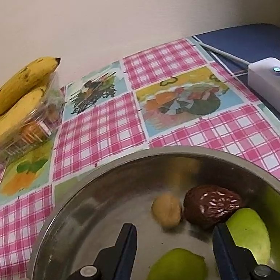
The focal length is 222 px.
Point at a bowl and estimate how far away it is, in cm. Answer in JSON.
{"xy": [73, 213], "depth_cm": 18.7}
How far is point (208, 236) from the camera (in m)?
0.17
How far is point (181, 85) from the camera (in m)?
0.29
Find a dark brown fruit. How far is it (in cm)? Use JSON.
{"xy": [212, 206], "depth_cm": 16.2}
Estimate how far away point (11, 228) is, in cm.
21.9
